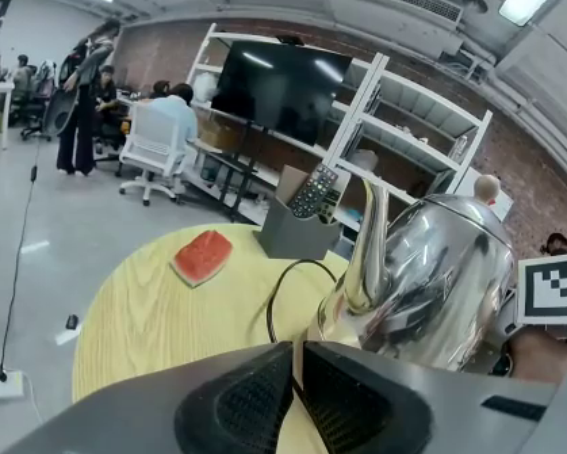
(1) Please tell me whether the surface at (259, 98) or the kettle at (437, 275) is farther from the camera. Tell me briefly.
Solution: the surface at (259, 98)
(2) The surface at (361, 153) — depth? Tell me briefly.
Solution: Maybe 1.9 m.
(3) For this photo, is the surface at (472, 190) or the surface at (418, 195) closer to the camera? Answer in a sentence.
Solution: It looks like the surface at (472, 190) is nearer.
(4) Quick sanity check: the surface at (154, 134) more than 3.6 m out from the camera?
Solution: no
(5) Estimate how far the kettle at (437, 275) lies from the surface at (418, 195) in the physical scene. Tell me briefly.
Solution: Approximately 2.0 m.
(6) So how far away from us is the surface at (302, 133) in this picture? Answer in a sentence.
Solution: The surface at (302, 133) sits about 1.5 m away.
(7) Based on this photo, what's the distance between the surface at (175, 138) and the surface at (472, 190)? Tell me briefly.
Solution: Somewhere around 2.6 m.
